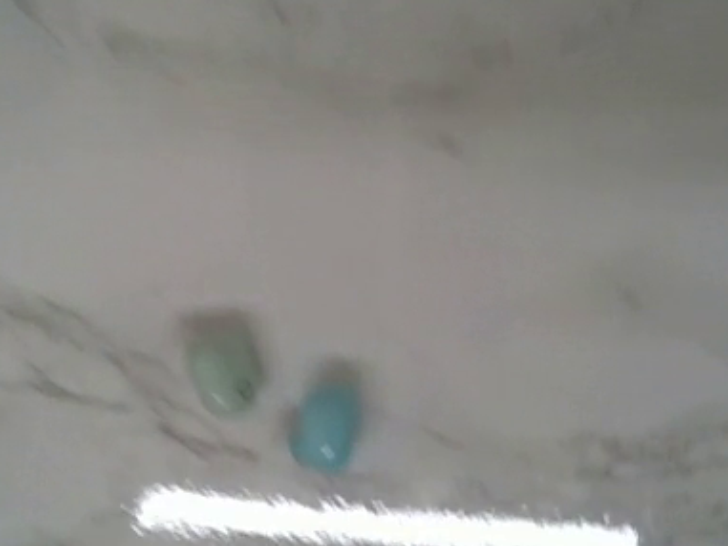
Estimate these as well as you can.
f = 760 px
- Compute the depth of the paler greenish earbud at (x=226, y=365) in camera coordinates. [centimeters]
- 18.5 cm
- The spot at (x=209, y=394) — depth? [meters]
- 0.184 m
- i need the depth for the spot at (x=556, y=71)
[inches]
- 6.6 in
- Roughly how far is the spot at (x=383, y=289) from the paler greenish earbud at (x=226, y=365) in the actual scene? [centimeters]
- 4.3 cm
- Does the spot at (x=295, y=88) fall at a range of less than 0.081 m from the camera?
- no
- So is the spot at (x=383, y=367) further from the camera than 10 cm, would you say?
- yes
